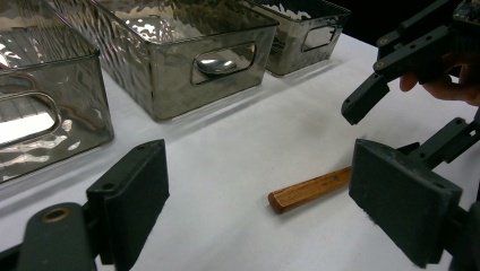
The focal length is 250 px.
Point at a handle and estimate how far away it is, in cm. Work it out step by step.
Position in the image: (311, 189)
Endpoints: (308, 180), (315, 199)
Apparent size = √((315 - 308)² + (199 - 180)²) = 20 px
True size ≈ 1.5 cm
Depth = focal length × true size / apparent size = 250 × 1.5 / 20 = 18.8 cm
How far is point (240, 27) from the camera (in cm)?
30.9
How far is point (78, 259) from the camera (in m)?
0.05
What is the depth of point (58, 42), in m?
0.22
